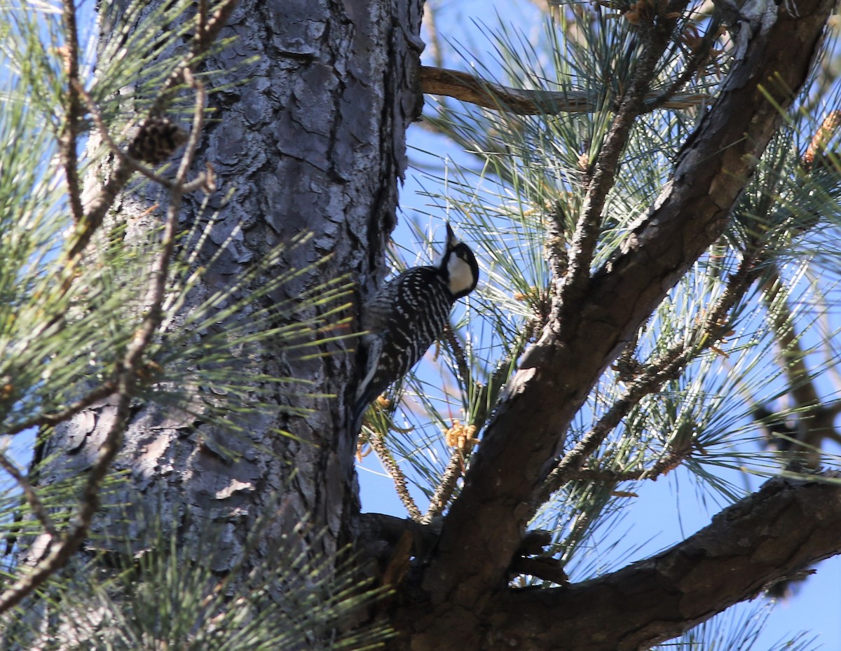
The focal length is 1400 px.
### Find the distance between the thin twig at <611, 163> and the camera.
a) 2.485 meters b) 1.174 meters
b)

### The surface at <296, 15> — depth?
a) 5.141 meters b) 2.566 meters c) 1.281 meters d) 0.639 meters
c)

### If you measured straight from the thin twig at <611, 163> to the surface at <296, 15> with a ruler, what would you get?
a) 0.152 meters b) 0.070 meters c) 0.329 meters d) 0.032 meters
c)

### Please report how much more distance separates the camera from the surface at <404, 10> than from the surface at <255, 479>.
a) 0.132 meters b) 0.289 meters
b)

